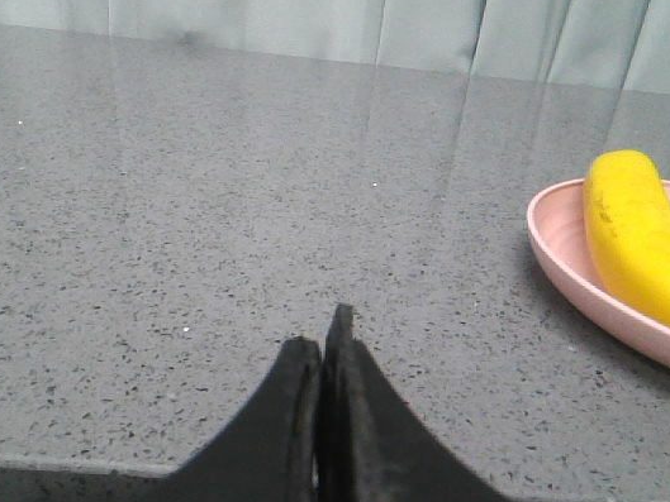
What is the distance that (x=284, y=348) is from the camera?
0.12 m

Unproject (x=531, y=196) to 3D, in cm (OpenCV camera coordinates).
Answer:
(13.0, -3.6, 41.2)

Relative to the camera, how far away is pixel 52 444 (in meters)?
0.19

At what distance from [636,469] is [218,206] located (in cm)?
24.0

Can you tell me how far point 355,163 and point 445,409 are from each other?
0.809ft

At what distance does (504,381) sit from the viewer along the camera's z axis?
0.24 m

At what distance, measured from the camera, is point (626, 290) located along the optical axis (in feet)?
0.86

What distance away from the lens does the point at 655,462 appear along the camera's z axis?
20.9 centimetres

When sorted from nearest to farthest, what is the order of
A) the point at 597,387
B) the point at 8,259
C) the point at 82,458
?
1. the point at 82,458
2. the point at 597,387
3. the point at 8,259

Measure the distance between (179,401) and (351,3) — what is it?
0.62 m

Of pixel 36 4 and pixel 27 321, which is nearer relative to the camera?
pixel 27 321

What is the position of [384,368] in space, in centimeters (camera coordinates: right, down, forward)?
(1.9, 4.5, 23.8)

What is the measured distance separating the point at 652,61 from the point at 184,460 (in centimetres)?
76.8

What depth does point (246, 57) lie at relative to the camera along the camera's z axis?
0.72 m

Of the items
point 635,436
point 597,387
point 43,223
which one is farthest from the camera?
point 43,223

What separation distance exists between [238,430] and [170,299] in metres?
0.19

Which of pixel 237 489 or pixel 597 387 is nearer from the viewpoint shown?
pixel 237 489

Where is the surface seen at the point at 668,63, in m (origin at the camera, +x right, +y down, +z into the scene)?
(0.402, -0.226, 0.756)

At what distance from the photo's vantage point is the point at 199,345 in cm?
23.9

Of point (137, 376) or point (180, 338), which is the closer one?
point (137, 376)

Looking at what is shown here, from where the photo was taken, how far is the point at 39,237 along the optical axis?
300 millimetres

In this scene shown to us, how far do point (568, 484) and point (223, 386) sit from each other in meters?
0.12

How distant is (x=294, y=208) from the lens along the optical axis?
361 mm
